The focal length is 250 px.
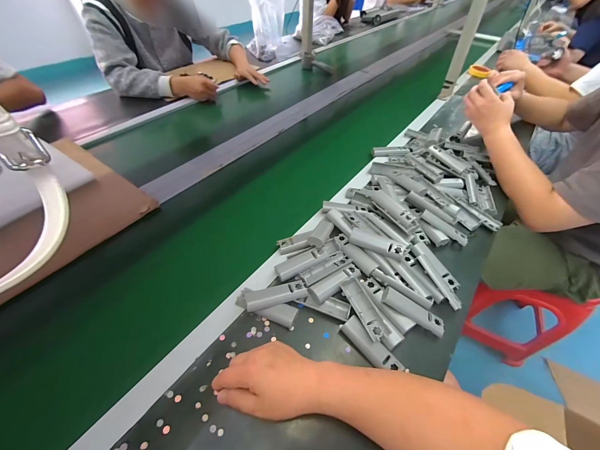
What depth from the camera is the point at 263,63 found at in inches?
52.06

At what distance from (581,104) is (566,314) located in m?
0.702

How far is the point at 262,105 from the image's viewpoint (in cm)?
124.8

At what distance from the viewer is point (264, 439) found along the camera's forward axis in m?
0.319

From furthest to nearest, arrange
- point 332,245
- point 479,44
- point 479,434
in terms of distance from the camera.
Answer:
1. point 479,44
2. point 332,245
3. point 479,434

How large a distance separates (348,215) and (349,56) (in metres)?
2.320

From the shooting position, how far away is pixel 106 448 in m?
0.308

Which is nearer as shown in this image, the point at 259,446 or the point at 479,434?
the point at 479,434

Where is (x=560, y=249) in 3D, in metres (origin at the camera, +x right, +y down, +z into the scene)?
(0.728, 0.069, 0.708)

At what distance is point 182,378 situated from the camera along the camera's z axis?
36.0 cm

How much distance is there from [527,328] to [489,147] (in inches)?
41.57

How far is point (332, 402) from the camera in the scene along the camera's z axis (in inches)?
11.75

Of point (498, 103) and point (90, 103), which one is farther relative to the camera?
point (90, 103)

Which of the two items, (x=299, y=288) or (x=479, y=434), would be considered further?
(x=299, y=288)

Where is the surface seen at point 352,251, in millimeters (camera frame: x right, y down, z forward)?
(104, 52, 502)

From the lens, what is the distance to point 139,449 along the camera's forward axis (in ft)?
1.019

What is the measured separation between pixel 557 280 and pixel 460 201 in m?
0.422

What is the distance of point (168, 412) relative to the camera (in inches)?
13.20

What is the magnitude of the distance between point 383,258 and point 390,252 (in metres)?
0.019

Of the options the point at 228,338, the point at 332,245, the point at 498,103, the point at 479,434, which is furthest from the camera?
the point at 498,103

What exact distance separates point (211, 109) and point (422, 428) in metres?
1.174

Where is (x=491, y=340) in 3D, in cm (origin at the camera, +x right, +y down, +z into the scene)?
(85.2, 51.3, 112.8)

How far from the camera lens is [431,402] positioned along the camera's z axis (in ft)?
0.961
